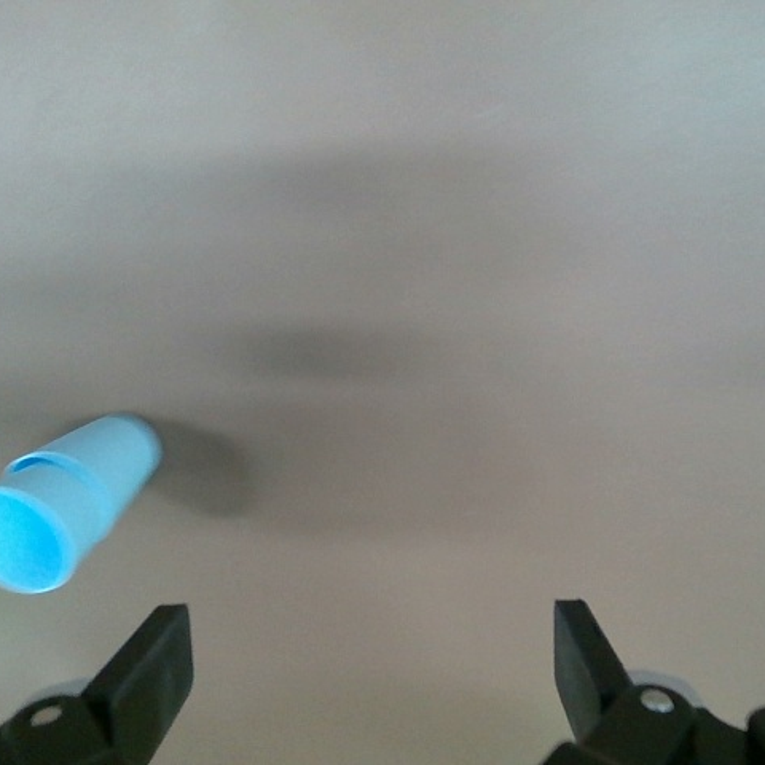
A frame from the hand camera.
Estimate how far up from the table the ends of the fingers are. approx. 26.7 centimeters
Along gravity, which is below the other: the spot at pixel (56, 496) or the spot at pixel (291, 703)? the spot at pixel (291, 703)
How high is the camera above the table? approx. 39.2 centimeters
